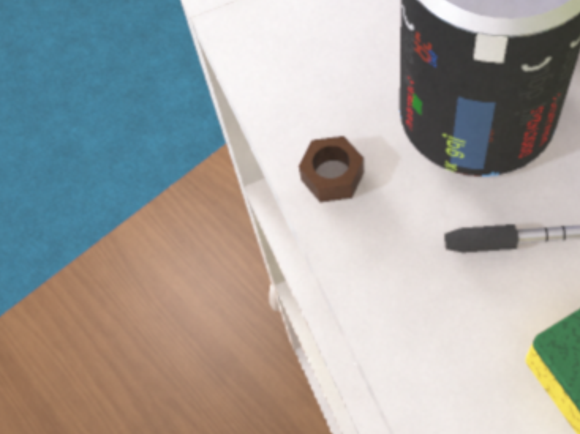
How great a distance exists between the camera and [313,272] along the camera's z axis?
1.259 feet

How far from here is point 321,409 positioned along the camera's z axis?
0.914 metres

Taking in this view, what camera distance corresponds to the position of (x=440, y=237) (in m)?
0.378

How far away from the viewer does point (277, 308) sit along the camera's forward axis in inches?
36.17

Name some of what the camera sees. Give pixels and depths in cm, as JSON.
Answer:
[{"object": "nut", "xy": [331, 153], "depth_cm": 39.5}, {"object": "plug", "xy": [506, 237], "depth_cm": 36.3}, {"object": "can", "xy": [492, 24], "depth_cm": 29.3}]
